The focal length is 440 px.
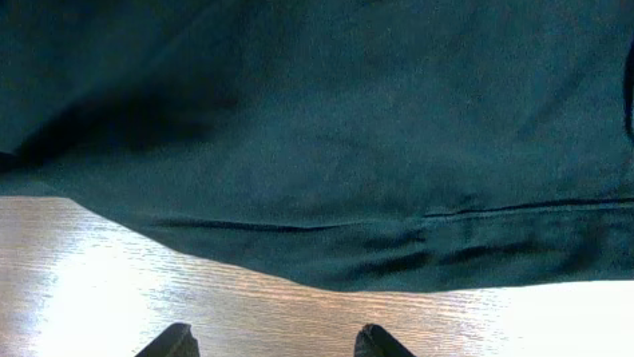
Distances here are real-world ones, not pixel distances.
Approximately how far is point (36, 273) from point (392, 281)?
262 millimetres

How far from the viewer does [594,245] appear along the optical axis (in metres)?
0.19

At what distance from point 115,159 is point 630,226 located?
9.23 inches

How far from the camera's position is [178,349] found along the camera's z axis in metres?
0.08

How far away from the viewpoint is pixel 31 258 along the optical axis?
29.9 cm

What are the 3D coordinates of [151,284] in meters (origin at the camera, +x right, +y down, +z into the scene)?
(-0.111, 0.071, 0.279)

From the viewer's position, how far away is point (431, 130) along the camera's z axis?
192 millimetres

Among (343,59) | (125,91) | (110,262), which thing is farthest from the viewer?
(110,262)

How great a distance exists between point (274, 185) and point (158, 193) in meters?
0.06

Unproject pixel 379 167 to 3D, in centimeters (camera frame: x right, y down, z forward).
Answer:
(2.8, -0.5, 20.2)

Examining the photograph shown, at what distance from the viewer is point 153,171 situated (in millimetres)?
213

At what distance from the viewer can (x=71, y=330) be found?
1.021 feet

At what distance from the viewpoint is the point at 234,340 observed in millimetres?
277

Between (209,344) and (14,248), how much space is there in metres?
0.17

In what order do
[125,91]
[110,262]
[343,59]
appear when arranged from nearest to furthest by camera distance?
[343,59] → [125,91] → [110,262]

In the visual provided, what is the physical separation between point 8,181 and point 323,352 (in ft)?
0.69

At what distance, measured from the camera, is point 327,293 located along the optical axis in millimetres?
251

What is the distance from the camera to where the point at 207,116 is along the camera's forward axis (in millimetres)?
208

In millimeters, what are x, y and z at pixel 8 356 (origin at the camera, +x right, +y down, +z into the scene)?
(-262, 151, 339)

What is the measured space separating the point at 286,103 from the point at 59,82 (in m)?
0.13

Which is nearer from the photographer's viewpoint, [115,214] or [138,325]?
[115,214]

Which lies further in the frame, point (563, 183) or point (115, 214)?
point (115, 214)

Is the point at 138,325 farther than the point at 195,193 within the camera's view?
Yes
